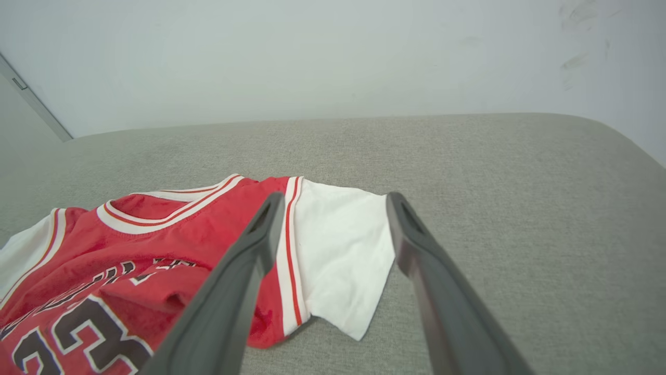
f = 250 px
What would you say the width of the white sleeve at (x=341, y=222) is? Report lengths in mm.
81 millimeters.

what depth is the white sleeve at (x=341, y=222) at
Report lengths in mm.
246 millimeters.

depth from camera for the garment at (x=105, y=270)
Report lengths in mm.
215 millimeters.

